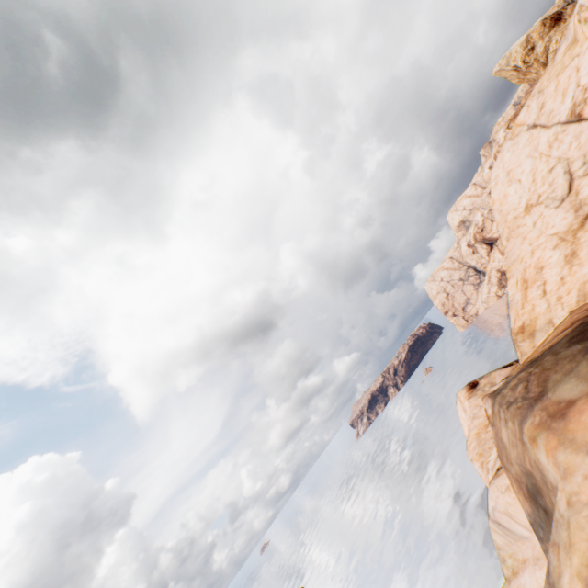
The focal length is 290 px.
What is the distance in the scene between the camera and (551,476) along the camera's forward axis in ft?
17.9

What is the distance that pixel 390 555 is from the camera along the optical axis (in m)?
62.7

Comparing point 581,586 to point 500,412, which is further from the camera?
point 500,412

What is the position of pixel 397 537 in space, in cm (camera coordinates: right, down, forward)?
(2292, 5388, 6519)

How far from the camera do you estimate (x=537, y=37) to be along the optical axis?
63531 mm

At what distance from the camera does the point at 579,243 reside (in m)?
11.2

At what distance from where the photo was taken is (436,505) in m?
59.3

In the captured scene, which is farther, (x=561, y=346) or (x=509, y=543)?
(x=509, y=543)

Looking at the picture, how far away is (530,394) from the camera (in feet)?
22.2

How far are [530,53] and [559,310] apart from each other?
283 feet

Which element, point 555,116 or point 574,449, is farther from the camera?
point 555,116

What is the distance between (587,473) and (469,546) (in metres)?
56.8

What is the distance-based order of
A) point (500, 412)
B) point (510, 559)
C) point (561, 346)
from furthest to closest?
point (510, 559), point (500, 412), point (561, 346)

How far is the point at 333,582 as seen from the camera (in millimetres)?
79875

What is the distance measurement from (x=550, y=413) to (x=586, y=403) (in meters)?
0.77

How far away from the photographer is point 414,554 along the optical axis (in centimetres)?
5488

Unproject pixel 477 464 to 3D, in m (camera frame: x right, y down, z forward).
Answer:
(10.72, 9.96, 17.19)

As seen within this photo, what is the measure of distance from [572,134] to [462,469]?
68157mm

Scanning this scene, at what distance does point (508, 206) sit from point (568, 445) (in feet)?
43.1

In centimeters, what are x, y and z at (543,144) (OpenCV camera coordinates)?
(1082, -647, 1275)

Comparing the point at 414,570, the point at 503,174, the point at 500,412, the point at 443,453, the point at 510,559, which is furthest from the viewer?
the point at 443,453

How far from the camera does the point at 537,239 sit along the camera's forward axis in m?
12.8

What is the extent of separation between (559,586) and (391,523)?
87889 millimetres
